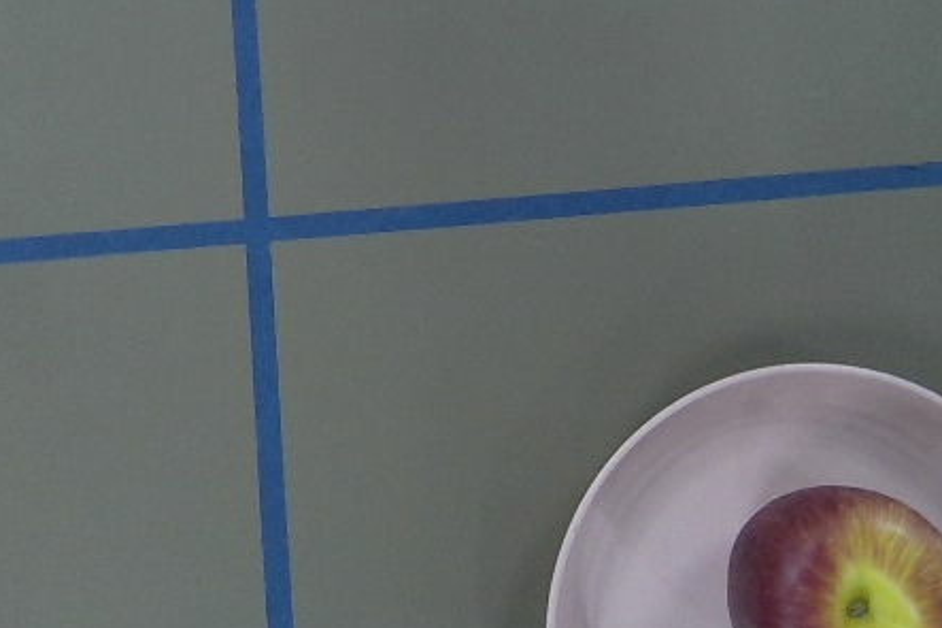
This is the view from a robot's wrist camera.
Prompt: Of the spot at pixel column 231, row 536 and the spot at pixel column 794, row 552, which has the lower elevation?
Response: The spot at pixel column 231, row 536.

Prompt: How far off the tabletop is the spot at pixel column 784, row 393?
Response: 1.8 cm.

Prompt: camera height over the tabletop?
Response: 39.6 cm.

